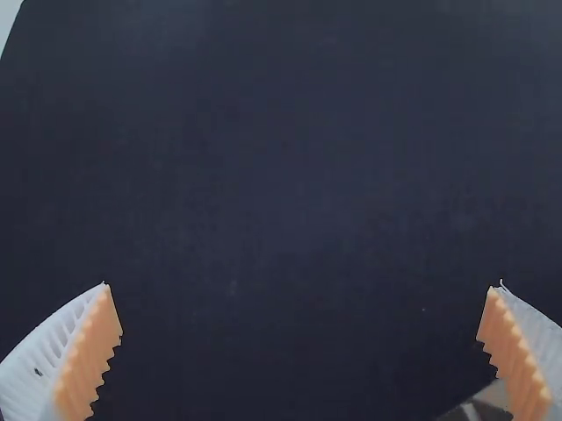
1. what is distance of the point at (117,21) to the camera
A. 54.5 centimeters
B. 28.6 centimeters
A
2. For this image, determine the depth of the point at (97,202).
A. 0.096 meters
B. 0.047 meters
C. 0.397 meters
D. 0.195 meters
C
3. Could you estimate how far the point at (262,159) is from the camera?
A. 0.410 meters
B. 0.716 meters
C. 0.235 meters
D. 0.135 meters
A
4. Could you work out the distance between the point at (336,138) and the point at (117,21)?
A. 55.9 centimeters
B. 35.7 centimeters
B
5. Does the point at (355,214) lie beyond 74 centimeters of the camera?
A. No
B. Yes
A
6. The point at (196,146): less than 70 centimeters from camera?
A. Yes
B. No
A
